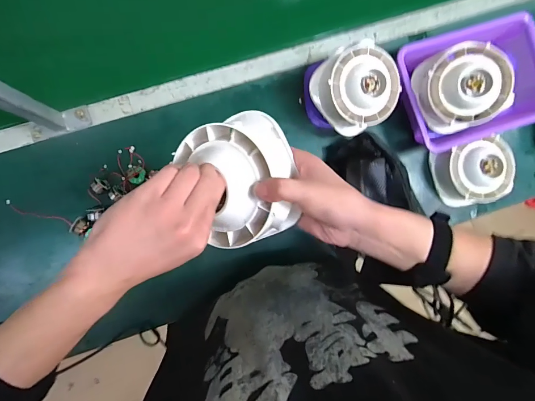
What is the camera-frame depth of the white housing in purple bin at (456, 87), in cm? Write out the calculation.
Edge pixels: (417, 105), (513, 66)
Real size across the line of sight ≈ 17.8 cm
Size in pixels = √((513 - 417)² + (105 - 66)²) = 104 px
Focal length ≈ 320 px
Depth = focal length × real size / size in pixels = 320 × 17.8 / 104 = 54.8 cm
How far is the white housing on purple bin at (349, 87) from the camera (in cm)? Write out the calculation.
Edge pixels: (317, 111), (392, 58)
Real size across the line of sight ≈ 15.7 cm
Size in pixels = √((392 - 317)² + (111 - 58)²) = 92 px
Depth = focal length × real size / size in pixels = 320 × 15.7 / 92 = 54.6 cm
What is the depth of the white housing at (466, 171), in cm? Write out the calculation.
Edge pixels: (433, 185), (515, 163)
Real size across the line of sight ≈ 16.6 cm
Size in pixels = √((515 - 433)² + (185 - 163)²) = 85 px
Depth = focal length × real size / size in pixels = 320 × 16.6 / 85 = 62.5 cm
